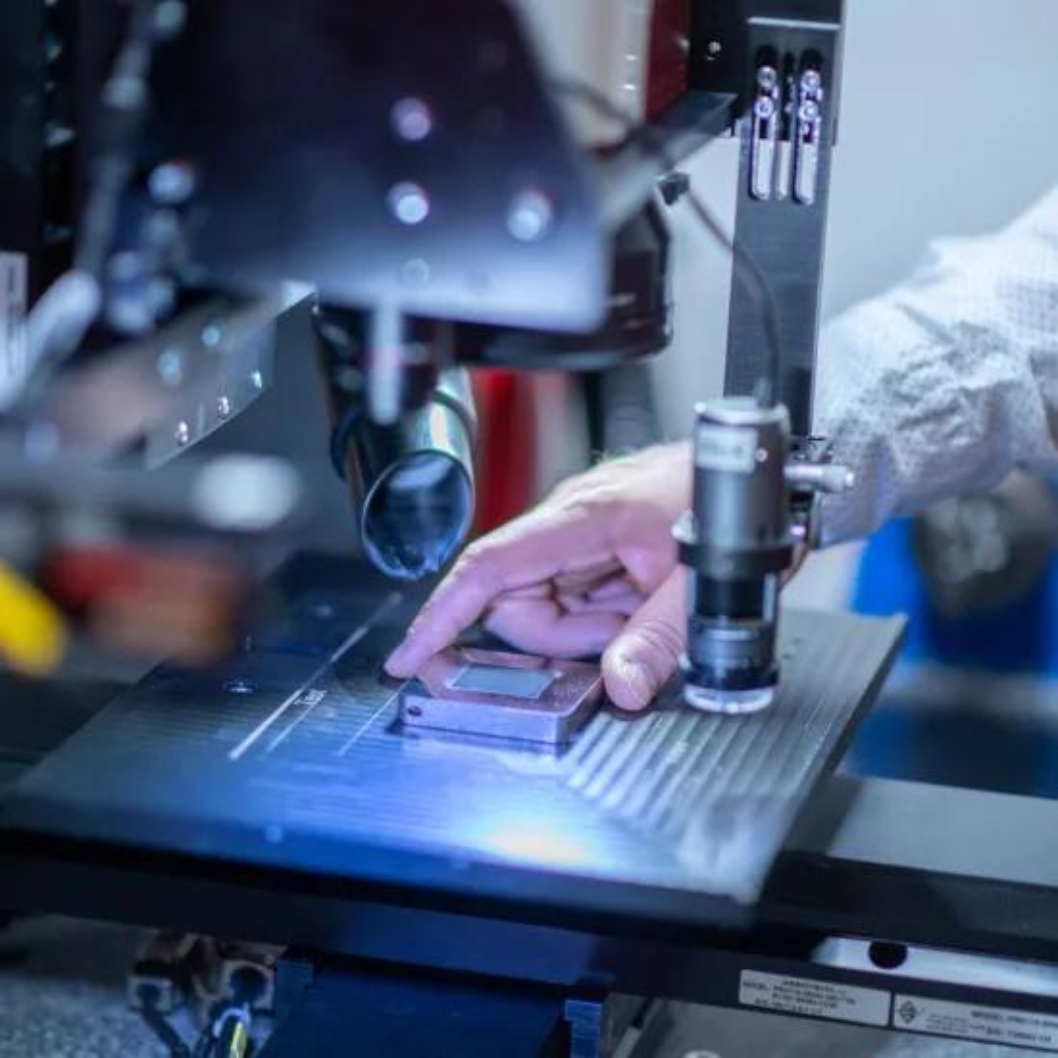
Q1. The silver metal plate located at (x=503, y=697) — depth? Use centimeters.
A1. The camera is 120.7 cm from the silver metal plate located at (x=503, y=697).

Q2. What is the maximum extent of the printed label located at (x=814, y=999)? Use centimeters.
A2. Estimated 5.3 cm.

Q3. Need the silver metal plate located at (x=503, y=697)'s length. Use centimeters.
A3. That's around 7.4 cm.

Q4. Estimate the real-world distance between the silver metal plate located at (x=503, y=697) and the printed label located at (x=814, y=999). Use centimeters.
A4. I'd say 16.3 cm.

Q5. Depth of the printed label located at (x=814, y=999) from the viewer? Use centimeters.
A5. Looks like 114.4 cm.

